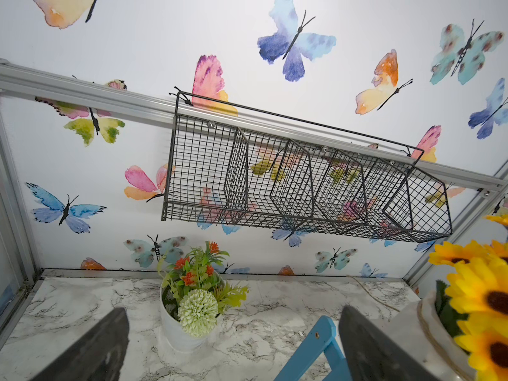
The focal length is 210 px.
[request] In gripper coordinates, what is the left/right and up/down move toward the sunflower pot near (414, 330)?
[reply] Right: 16.0 cm, down: 9.4 cm
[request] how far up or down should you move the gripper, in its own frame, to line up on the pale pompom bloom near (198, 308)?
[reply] Down: 21.3 cm
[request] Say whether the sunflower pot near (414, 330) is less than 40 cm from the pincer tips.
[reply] Yes
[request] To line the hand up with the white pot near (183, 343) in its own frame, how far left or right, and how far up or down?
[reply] Left: 8.5 cm, down: 32.1 cm
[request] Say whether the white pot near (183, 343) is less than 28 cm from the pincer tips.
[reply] No
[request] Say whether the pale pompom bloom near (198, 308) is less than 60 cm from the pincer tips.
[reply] Yes
